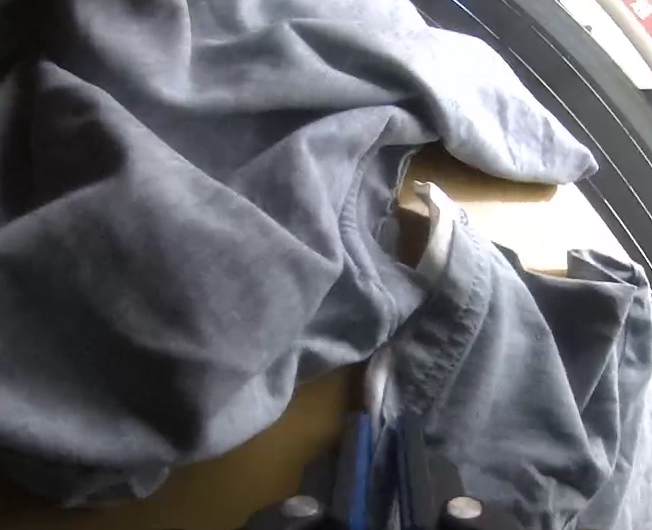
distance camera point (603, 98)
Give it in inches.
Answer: Maybe 16.0 inches.
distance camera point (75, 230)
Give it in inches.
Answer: Maybe 2.8 inches.
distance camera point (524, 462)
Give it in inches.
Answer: Maybe 4.4 inches.
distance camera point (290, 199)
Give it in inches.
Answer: Maybe 3.9 inches.
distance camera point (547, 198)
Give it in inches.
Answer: Maybe 8.4 inches.
